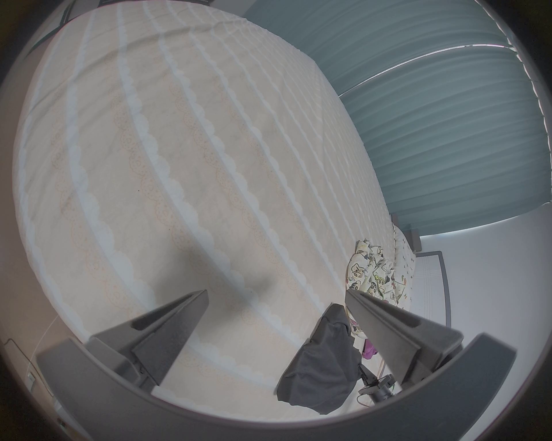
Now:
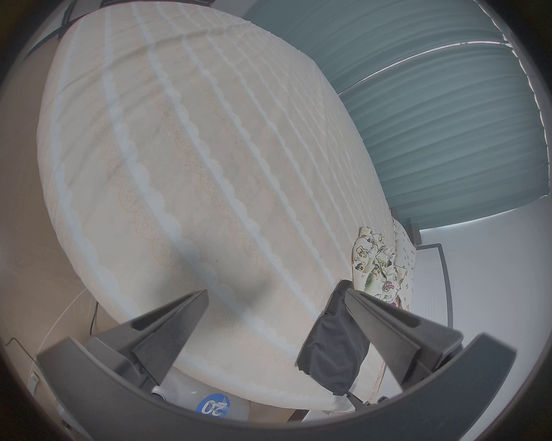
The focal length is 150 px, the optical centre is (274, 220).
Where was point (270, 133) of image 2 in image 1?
[251, 141]
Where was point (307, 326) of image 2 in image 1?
[288, 357]
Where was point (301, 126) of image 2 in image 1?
[292, 131]
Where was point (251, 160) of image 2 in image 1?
[222, 176]
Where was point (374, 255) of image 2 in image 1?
[371, 272]
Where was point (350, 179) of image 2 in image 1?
[348, 188]
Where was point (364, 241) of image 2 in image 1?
[361, 258]
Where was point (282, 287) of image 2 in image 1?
[258, 323]
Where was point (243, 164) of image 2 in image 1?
[211, 183]
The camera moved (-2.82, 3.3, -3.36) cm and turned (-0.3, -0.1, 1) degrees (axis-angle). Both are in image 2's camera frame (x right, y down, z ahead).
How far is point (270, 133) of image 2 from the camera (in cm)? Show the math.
In image 1: (251, 141)
Lens distortion: too large to triangulate
Depth by eye ~ 23.6 cm
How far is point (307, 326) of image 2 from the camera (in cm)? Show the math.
In image 1: (288, 357)
Lens distortion: too large to triangulate
Depth by eye ~ 20.9 cm
